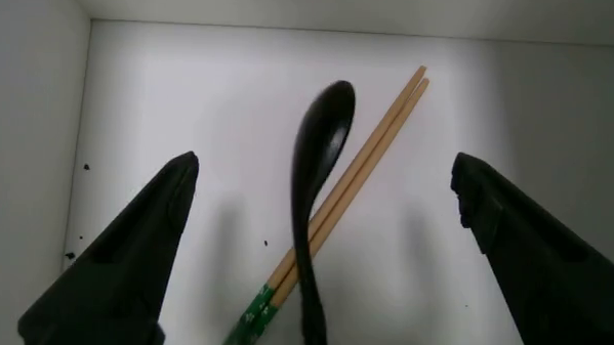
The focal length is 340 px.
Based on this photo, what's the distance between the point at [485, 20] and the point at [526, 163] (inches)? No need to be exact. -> 3 in.
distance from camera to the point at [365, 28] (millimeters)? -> 180 mm.
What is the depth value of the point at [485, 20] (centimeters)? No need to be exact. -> 17 cm.
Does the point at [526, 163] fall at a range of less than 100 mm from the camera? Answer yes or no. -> No.
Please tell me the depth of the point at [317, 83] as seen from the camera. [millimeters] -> 185 mm.
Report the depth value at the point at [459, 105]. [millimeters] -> 183 mm.
